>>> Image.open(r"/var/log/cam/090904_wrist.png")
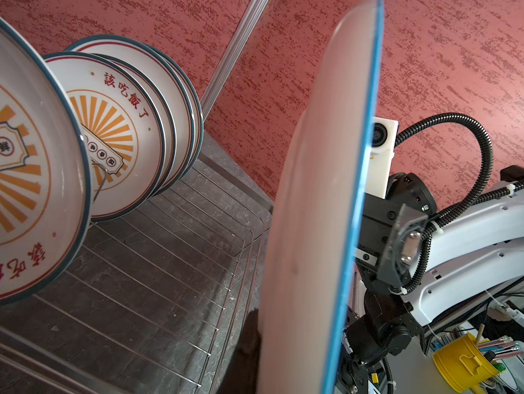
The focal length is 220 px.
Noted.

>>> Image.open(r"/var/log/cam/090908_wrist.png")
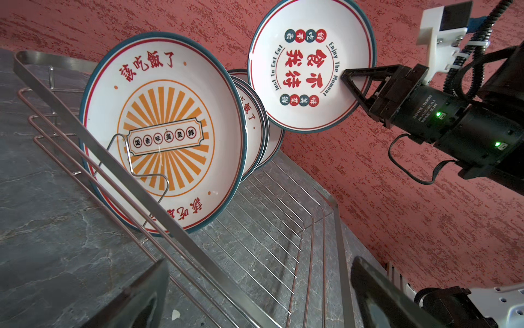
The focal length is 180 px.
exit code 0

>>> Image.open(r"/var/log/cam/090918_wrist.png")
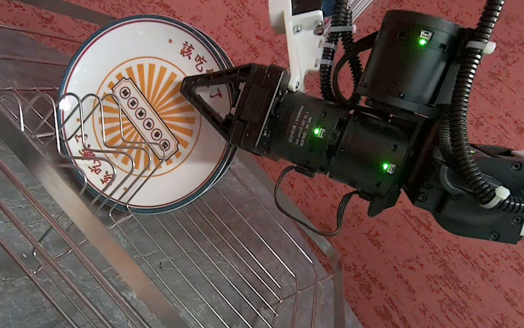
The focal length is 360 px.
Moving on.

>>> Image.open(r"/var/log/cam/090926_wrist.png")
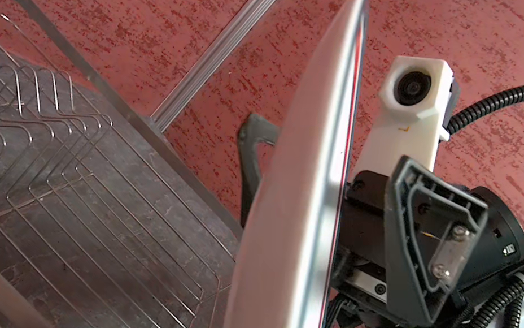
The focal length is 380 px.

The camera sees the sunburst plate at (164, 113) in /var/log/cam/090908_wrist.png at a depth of 215 mm.
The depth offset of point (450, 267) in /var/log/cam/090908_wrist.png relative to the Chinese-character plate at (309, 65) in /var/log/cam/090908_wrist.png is 241 mm.
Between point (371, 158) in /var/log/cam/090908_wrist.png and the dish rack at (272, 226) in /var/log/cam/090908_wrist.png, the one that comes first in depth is the dish rack at (272, 226) in /var/log/cam/090908_wrist.png.
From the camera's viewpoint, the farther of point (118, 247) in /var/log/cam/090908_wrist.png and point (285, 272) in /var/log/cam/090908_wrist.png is point (285, 272) in /var/log/cam/090908_wrist.png.
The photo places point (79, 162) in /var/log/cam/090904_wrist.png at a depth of 157 mm.
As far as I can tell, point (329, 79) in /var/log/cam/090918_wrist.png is 320 mm from the camera.
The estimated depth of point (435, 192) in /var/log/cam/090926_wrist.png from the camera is 170 mm.
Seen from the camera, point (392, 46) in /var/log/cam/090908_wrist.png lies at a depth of 632 mm.
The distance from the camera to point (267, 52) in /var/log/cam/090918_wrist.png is 849 mm.
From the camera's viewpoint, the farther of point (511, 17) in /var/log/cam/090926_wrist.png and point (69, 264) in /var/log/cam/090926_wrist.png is point (511, 17) in /var/log/cam/090926_wrist.png.
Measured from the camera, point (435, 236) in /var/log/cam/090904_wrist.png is 296 mm away.
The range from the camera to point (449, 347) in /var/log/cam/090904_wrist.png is 599 mm.
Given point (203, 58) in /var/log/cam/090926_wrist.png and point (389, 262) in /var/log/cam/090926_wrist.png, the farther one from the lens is point (203, 58) in /var/log/cam/090926_wrist.png.
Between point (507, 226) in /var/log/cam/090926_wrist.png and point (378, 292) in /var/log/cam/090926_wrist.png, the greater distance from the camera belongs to point (507, 226) in /var/log/cam/090926_wrist.png.
